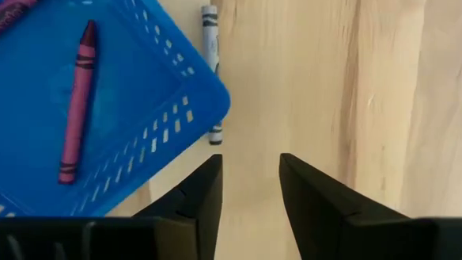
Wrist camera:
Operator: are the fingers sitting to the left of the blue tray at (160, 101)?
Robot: no
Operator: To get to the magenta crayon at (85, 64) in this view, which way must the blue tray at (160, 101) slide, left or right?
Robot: left
